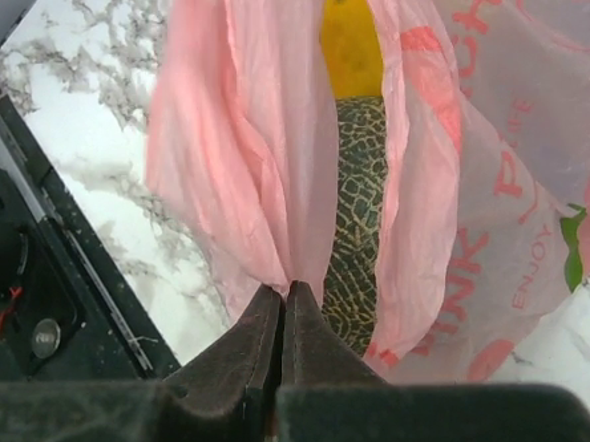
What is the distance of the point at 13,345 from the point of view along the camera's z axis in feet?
1.379

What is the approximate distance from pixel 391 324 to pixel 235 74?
0.085 m

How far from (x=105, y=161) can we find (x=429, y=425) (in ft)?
1.432

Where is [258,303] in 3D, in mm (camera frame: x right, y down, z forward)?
(-9, 20, 125)

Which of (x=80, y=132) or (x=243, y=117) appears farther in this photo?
(x=80, y=132)

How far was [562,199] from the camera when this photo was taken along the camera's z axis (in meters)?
0.223

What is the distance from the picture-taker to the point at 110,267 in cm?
40.5

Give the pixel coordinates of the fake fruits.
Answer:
(348, 44)

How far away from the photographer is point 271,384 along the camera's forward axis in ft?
0.270

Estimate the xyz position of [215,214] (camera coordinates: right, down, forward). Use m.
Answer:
(-0.021, -0.002, 0.139)

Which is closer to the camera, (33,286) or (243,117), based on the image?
(243,117)

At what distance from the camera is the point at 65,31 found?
19.88 inches

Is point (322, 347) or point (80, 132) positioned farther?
point (80, 132)

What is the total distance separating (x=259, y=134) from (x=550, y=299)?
0.161 m

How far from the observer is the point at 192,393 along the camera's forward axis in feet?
0.244

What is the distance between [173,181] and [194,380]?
74 mm

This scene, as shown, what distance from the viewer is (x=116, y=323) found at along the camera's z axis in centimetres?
38.9

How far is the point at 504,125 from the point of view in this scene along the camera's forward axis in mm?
204
